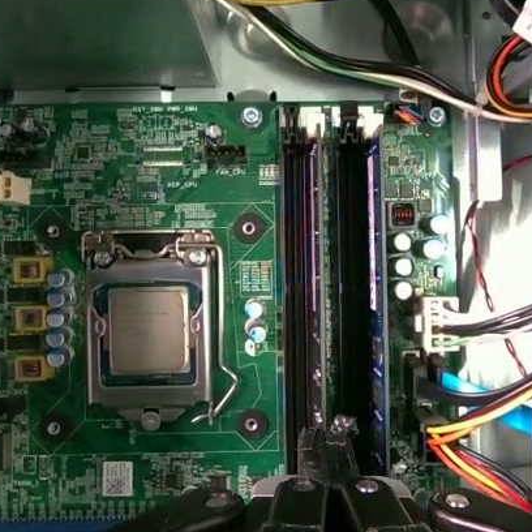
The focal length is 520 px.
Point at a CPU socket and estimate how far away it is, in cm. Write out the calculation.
Location: (147, 330)
Edges: (150, 231), (156, 426)
Size in the image = √((156 − 150)² + (426 − 231)²) = 195 px
True size ≈ 7.4 cm
Distance = focal length × true size / size in the image = 520 × 7.4 / 195 = 19.7 cm
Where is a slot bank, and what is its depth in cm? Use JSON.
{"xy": [309, 307], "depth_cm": 19.7}
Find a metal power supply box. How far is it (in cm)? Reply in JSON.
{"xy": [34, 5], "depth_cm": 14.3}
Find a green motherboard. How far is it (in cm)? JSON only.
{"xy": [34, 449], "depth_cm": 19.6}
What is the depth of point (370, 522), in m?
0.089
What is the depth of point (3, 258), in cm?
19.8
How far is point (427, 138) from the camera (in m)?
0.204
